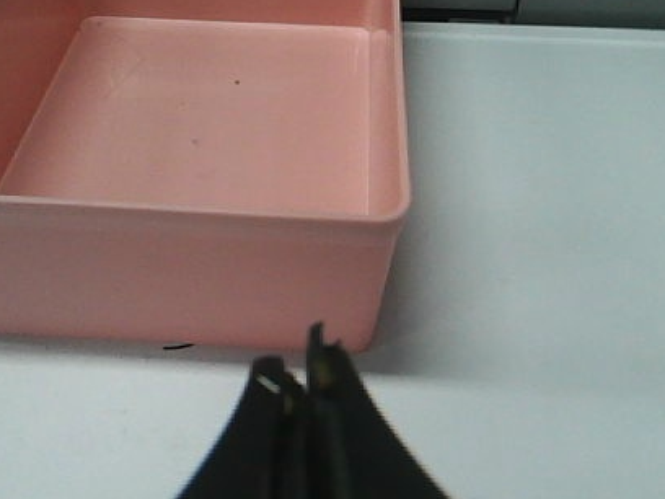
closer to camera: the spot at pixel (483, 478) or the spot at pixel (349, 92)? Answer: the spot at pixel (483, 478)
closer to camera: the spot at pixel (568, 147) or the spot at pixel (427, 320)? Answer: the spot at pixel (427, 320)
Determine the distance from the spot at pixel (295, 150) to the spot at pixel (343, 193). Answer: 48 mm
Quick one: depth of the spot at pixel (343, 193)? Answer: 476 mm
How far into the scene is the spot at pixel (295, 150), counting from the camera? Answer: 500 mm
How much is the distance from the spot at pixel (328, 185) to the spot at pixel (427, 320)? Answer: 111 mm
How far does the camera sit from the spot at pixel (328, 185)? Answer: 481 mm
